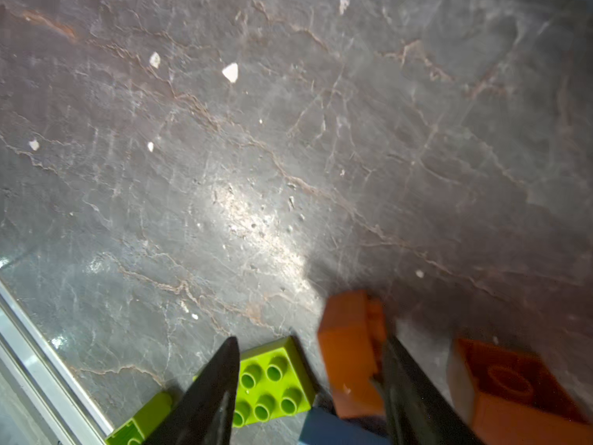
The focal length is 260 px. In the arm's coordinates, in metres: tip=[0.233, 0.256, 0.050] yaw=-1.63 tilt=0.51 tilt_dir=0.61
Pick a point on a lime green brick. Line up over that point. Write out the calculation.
Lime green brick: at (275, 387)
Going straight down, the gripper lands at: (327, 307)
Gap right in the image: about -0.025 m
Gap up in the image: about -0.040 m
Image right, in the arm's axes = (cos(yaw), sin(yaw)) = (cos(-1.63), sin(-1.63)) = (-0.059, -0.998)
Image up, in the arm's axes = (-sin(yaw), cos(yaw)) = (0.998, -0.059)
Move = gap right * image right + gap up * image up = -0.025 * (-0.059, -0.998) + (-0.040) * (0.998, -0.059) = (-0.038, 0.027) m
New position = tip + move = (0.233, 0.256) + (-0.038, 0.027) = (0.195, 0.283) m
Distance to move = sqrt((-0.038)^2 + 0.027^2) = 0.047 m
Lined up before the move (within 0.02 m)? 0.047 >= 0.02, so no
